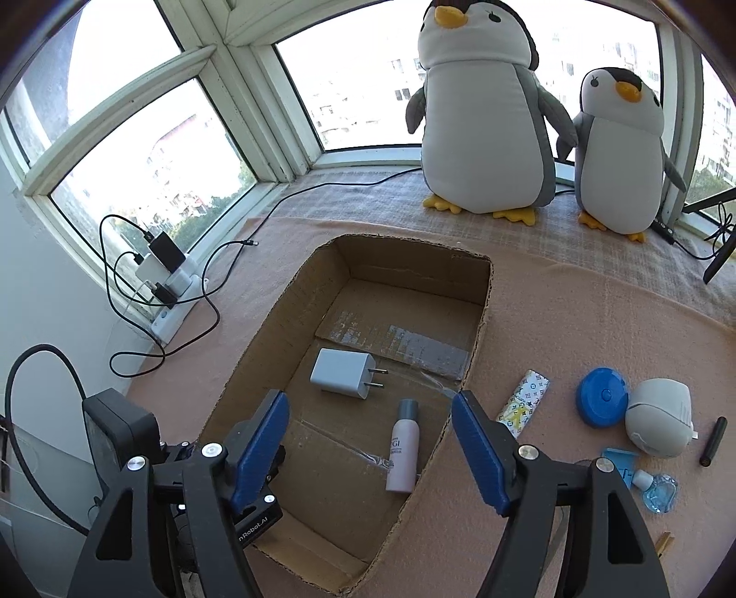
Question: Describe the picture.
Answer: A gripper with blue fingers reaches over an open cardboard box holding a white charger and a small bottle, with assorted items beside it and two plush penguins by the windows.

Question: Let me know the depth of the patterned lighter at pixel (525, 407). Measure in millimetres.
Answer: 184 mm.

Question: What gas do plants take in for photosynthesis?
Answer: Carbon dioxide

Question: What's the range from the camera to the blue round case at pixel (603, 397)? Measure in millimetres.
Answer: 160 mm.

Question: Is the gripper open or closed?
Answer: Open

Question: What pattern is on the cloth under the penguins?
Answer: A checked pattern

